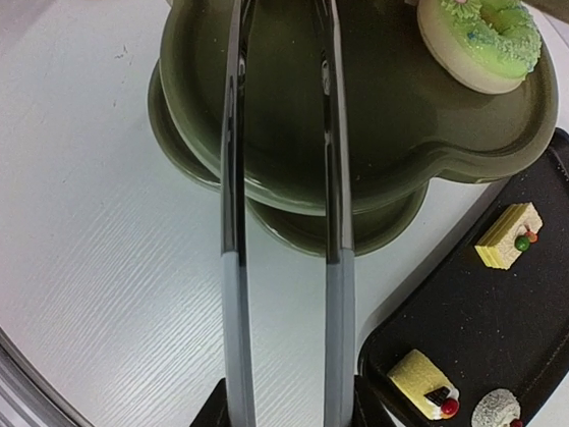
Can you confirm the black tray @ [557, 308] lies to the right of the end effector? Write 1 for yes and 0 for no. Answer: 1
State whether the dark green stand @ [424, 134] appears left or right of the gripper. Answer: right
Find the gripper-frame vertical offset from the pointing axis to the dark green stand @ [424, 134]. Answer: 54 mm up
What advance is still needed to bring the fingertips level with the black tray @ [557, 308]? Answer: about 175 mm
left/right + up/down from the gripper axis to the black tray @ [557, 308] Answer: 310 mm right; 152 mm down
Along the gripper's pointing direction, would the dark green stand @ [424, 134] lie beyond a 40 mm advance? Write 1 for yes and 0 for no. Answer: 1
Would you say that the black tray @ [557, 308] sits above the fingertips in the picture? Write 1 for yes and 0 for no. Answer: 1
